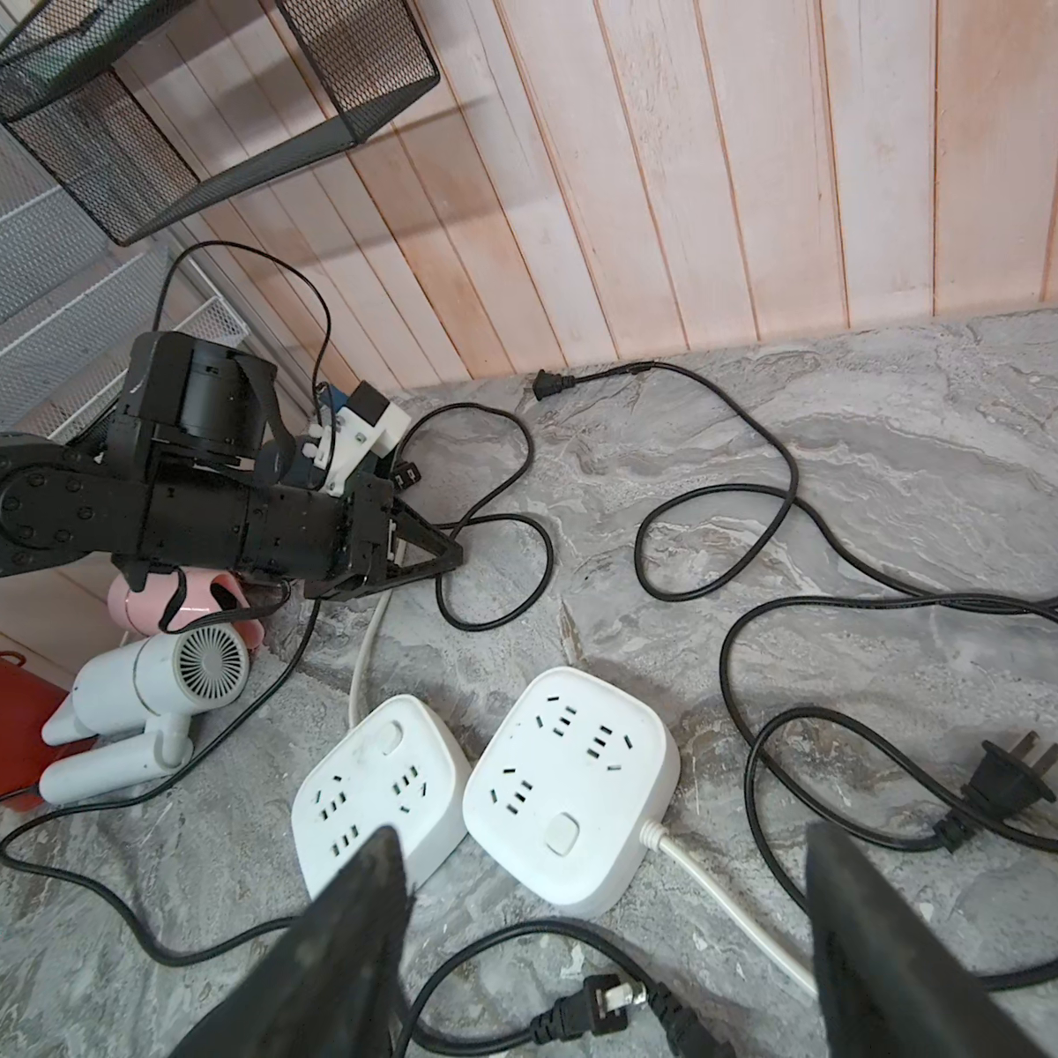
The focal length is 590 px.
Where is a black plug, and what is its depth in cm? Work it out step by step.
Location: (587, 1011)
Edges: (540, 1014), (645, 998)
Size in the image = √((645 - 540)² + (1014 - 998)²) = 106 px
Actual size ≈ 4.8 cm
Depth = focal length × actual size / size in the image = 590 × 4.8 / 106 = 26.7 cm
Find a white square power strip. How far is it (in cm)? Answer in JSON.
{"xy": [576, 773], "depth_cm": 30.5}
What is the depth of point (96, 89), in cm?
56.4
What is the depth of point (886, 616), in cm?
32.7
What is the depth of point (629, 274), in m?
0.565
